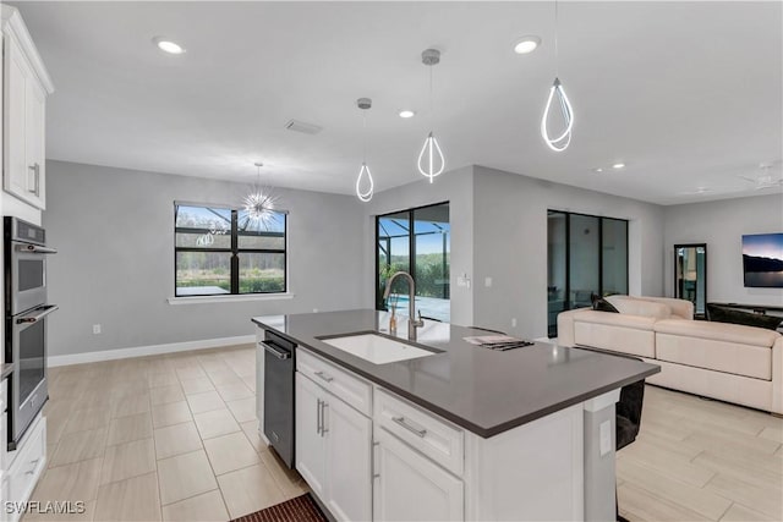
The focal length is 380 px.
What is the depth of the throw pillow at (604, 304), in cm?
461.3
